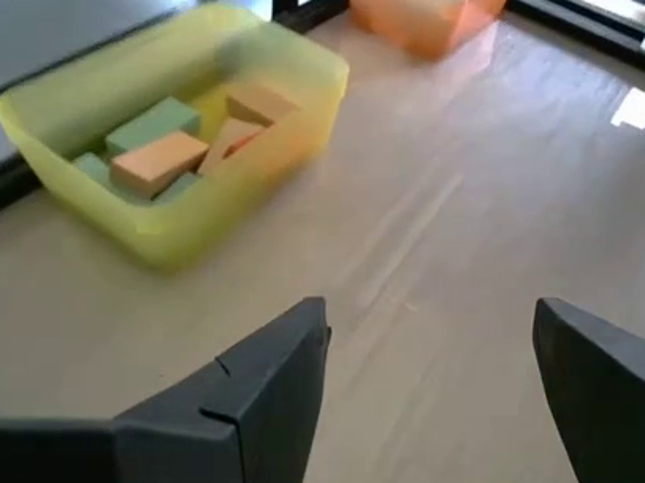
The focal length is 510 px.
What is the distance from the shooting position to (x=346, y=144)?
403 millimetres

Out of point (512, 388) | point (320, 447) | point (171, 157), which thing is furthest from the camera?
point (171, 157)

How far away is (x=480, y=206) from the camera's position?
0.375m

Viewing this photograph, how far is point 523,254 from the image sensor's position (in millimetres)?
349

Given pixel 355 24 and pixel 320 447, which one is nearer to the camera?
pixel 320 447

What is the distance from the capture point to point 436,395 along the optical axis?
0.920 feet

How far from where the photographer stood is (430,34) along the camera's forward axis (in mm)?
474

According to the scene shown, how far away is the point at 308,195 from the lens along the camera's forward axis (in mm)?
366

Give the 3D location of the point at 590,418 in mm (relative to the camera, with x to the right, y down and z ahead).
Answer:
(43, 28, 78)

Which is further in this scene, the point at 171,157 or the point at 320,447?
the point at 171,157

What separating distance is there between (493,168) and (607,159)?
114 mm

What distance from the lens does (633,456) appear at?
0.067 metres

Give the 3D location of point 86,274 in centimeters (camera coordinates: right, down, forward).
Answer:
(-13.6, 1.9, 31.1)

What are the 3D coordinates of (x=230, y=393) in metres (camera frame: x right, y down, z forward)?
(-0.012, 0.020, 0.068)

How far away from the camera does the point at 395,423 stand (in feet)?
0.884

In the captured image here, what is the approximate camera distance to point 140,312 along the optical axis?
0.979 ft

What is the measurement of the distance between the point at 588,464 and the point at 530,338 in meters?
0.245

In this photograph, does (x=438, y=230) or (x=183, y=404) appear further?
(x=438, y=230)

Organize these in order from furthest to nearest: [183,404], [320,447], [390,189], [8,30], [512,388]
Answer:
[8,30], [390,189], [512,388], [320,447], [183,404]

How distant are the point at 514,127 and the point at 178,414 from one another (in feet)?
1.433

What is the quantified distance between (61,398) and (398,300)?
0.618 feet

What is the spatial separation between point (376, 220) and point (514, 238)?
101 mm

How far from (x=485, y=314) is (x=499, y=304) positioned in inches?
0.53
